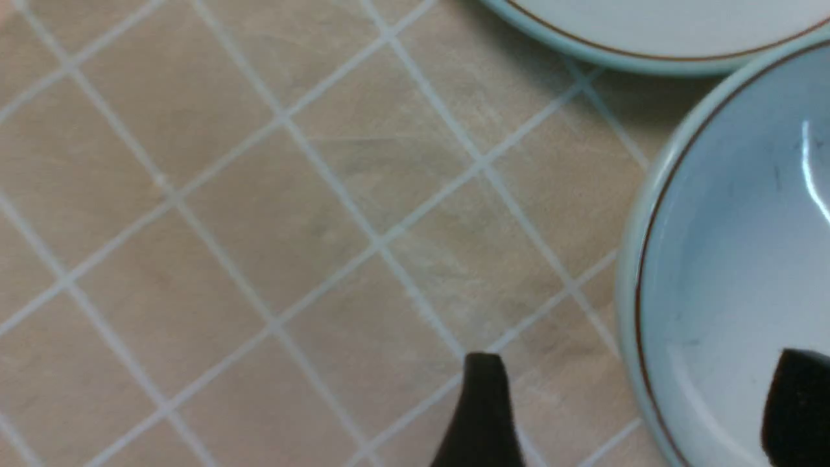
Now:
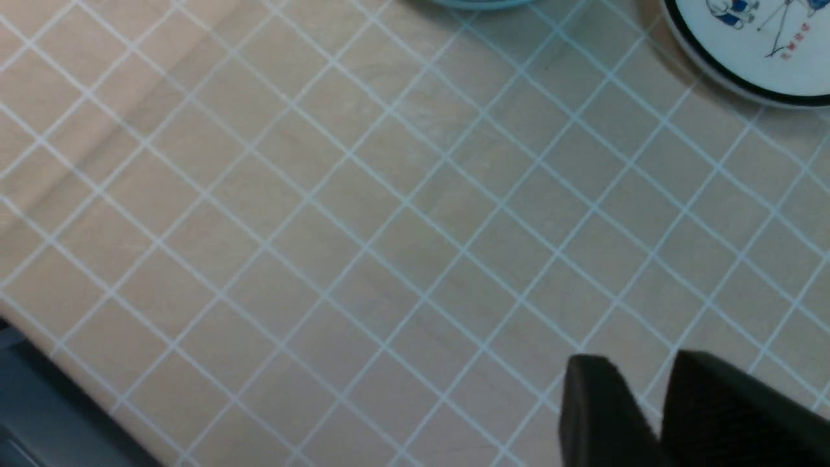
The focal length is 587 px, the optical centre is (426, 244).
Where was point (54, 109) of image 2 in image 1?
out of view
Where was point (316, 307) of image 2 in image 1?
out of view
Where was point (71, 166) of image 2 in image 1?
out of view
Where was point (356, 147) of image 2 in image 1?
[294, 314]
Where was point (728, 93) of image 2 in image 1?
out of view
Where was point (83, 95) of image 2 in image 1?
out of view
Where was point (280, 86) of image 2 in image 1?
[151, 155]
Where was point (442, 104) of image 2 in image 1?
[493, 252]
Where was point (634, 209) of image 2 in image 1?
out of view
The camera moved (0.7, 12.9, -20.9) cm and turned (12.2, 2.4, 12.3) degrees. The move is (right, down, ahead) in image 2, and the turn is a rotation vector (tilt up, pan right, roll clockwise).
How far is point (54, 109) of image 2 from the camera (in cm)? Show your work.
In image 1: out of view, so can't triangulate
Depth ~ 36.0 cm
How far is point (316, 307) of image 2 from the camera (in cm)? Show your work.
In image 1: out of view, so can't triangulate
Depth ~ 36.2 cm
